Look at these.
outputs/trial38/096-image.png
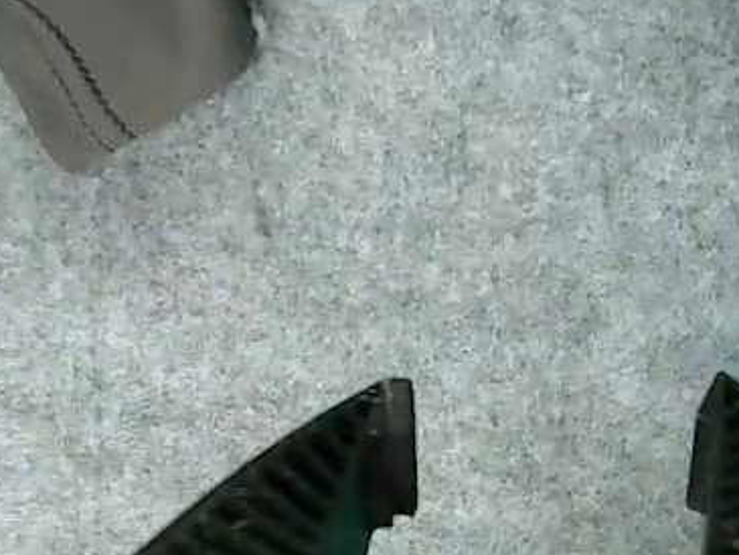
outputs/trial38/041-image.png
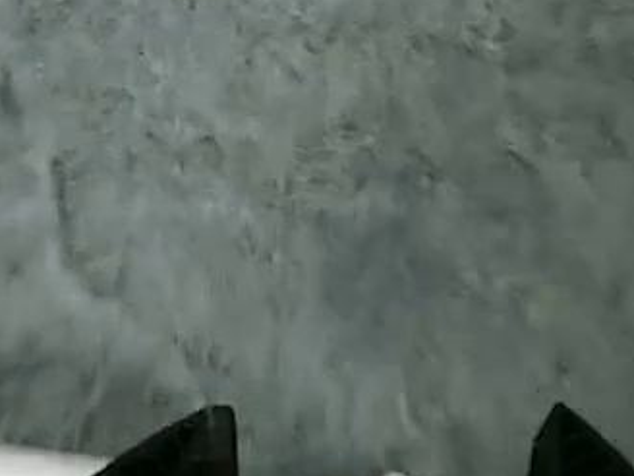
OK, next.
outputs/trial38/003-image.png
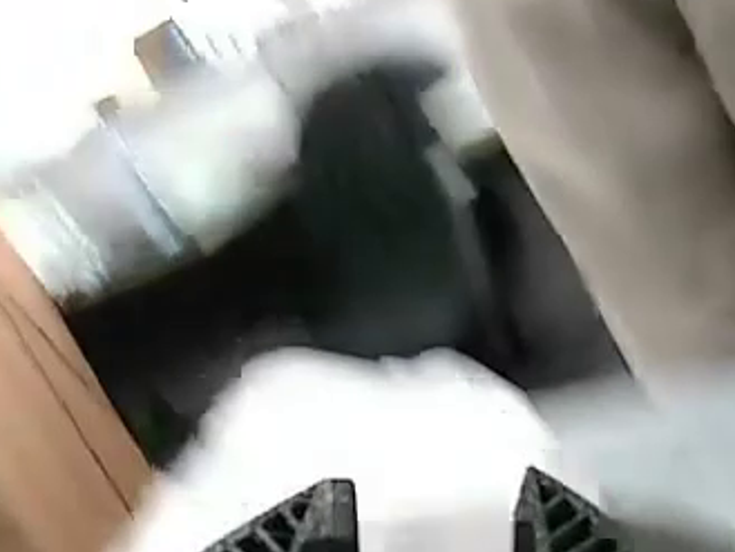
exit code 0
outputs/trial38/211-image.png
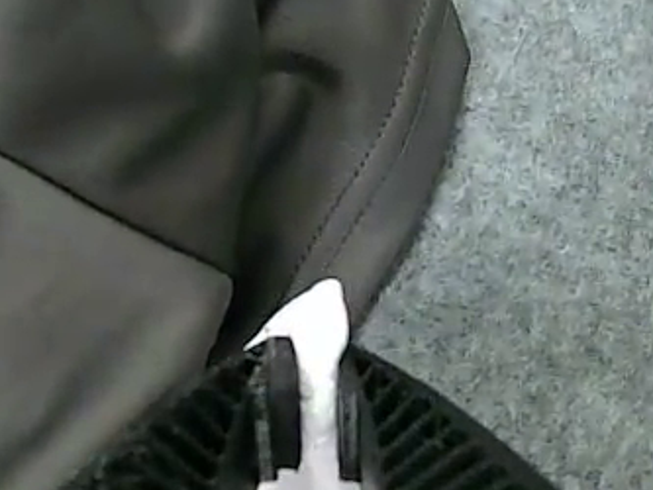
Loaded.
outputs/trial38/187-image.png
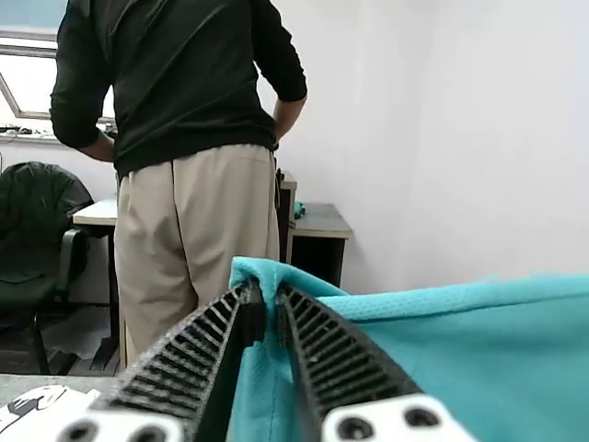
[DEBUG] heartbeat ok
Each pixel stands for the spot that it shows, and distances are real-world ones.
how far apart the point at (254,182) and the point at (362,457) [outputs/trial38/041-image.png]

0.060 metres.

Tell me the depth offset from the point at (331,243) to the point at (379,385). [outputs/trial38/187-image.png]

-1.730 metres.

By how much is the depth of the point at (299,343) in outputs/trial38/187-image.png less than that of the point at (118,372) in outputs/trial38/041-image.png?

0.071 metres.

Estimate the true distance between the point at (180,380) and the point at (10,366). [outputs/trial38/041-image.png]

0.033 metres.

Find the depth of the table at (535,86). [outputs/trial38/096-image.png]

0.211 metres.

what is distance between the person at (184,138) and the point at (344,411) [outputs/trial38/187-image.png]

0.797 metres.

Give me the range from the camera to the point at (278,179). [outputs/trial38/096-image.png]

0.223 metres.

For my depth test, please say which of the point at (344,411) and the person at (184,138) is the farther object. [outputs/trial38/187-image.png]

The person at (184,138).

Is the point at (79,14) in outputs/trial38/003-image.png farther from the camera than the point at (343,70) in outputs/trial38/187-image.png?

Yep.

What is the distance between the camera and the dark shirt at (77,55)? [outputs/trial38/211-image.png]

0.132 metres.

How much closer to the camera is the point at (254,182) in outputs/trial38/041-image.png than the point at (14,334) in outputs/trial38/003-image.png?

1.678 metres.

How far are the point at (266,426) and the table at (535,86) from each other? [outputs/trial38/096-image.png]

0.112 metres.

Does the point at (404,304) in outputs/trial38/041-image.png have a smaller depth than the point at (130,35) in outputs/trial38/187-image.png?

Yep.

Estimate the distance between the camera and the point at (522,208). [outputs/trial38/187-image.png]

1.109 metres.

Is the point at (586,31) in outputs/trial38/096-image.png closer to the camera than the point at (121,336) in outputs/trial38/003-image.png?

Yep.

